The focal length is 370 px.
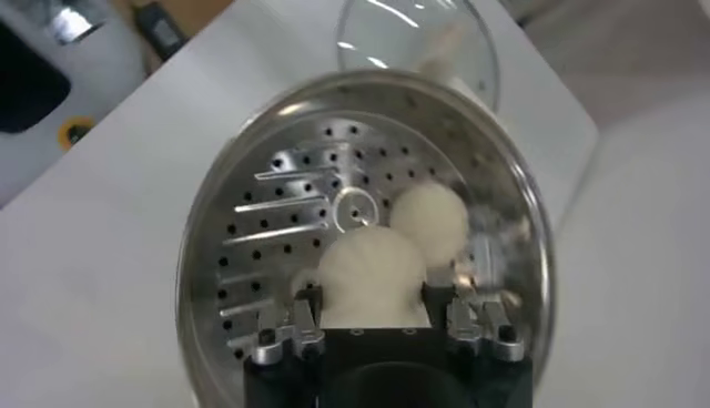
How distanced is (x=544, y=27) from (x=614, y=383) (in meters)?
1.304

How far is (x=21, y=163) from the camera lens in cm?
74.1

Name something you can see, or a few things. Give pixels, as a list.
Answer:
- baozi (372, 277)

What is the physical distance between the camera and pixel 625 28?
925 mm

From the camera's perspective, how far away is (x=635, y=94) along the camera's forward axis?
72.3 centimetres

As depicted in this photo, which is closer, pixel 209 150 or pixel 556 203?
pixel 209 150

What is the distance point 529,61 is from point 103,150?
0.667 metres

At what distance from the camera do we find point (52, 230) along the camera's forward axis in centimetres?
35.1

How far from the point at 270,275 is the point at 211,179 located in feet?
0.344

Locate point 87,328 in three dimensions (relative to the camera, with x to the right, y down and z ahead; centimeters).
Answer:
(-26.4, 11.5, 35.2)

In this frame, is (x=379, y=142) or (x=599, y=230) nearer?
(x=379, y=142)

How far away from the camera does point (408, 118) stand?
0.337m

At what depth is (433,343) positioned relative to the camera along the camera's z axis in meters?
0.154

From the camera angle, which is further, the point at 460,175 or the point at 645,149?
the point at 645,149

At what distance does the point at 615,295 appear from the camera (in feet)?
1.612

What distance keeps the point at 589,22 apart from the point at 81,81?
1360mm

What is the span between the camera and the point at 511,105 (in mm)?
617

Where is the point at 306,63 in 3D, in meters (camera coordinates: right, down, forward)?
(-0.067, -0.192, 0.477)
